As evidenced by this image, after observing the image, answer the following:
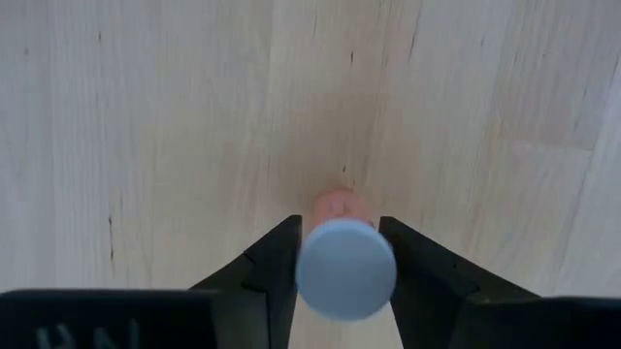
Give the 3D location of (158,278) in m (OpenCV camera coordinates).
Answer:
(-0.073, 0.048, 0.148)

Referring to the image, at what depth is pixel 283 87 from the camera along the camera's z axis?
13.0 cm

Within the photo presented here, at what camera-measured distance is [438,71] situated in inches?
5.01

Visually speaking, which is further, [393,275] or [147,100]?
[147,100]

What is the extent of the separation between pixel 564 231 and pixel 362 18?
0.416 feet

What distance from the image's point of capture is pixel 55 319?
0.116 ft

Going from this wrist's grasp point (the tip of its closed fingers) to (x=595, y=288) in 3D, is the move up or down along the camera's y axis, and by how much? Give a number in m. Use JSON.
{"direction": "down", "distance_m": 0.032}

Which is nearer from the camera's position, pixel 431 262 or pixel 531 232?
pixel 431 262

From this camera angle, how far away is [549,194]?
13.5cm

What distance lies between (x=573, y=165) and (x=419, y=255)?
0.351 feet

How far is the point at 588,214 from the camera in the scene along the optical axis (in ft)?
0.445

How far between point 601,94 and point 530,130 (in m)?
0.030

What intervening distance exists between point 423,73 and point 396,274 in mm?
86

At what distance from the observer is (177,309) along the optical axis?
0.114 ft

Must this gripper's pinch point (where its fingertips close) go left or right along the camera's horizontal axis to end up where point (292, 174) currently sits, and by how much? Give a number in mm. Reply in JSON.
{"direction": "left", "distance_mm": 19}

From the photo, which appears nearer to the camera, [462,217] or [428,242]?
[428,242]

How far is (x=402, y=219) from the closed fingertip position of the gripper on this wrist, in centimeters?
4.1

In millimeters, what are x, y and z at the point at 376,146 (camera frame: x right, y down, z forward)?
(27, -13, 133)

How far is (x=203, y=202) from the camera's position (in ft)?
0.460

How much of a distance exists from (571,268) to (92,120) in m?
0.222

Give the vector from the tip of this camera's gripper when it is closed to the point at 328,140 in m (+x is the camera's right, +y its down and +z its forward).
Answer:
(-0.004, -0.035, 0.024)

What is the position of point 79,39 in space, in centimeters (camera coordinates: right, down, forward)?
(-9.8, -5.8, 12.9)

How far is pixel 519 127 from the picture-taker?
0.427ft

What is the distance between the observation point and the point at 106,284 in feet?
0.489

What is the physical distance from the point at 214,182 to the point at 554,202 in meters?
0.149
